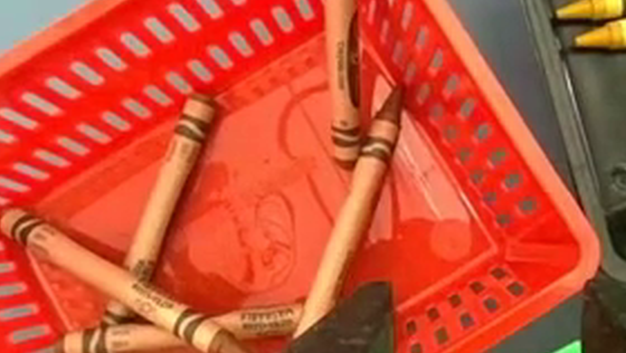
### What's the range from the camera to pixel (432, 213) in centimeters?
roughly 21.0 cm

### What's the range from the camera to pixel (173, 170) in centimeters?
roughly 21.6 cm

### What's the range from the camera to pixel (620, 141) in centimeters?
roughly 20.3 cm

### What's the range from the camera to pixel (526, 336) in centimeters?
roughly 20.5 cm

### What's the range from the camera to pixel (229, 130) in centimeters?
roughly 22.4 cm

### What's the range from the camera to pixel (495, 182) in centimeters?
roughly 18.3 cm

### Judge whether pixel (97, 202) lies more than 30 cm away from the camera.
no

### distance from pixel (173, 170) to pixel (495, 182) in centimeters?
roughly 9.2 cm

